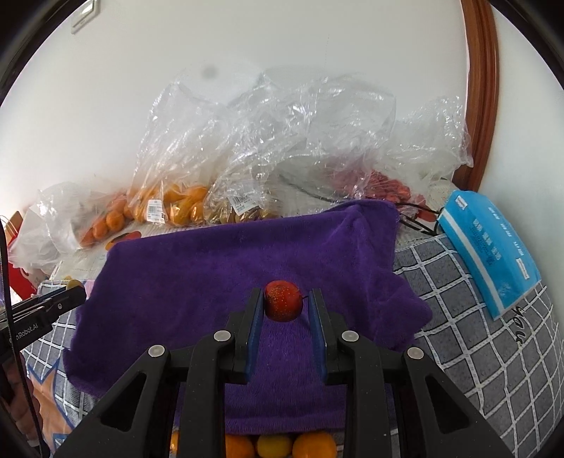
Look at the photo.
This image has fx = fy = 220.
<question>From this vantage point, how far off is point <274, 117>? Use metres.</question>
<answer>0.215</answer>
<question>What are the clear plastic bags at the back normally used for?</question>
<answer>They are normally used for holding and carrying things such as produce.</answer>
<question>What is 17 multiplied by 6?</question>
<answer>It is 102.</answer>
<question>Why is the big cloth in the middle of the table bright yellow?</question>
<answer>The big cloth in the middle is actually purple, not yellow.</answer>
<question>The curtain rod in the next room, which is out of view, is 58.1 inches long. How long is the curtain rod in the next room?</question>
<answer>58.1 inches</answer>
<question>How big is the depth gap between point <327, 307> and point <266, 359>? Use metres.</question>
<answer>0.026</answer>
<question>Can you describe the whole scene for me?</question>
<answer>A purple cloth is spread over a table with a grey patterned covering, and a dark two-fingered gripper holds a round reddish object above it. Clear plastic bags with orange and red items inside sit along the back near a white wall. A blue packet lies on the right, and some orange and yellow round items are at the bottom edge.</answer>
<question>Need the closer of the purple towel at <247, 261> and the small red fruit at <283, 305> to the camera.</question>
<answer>small red fruit</answer>
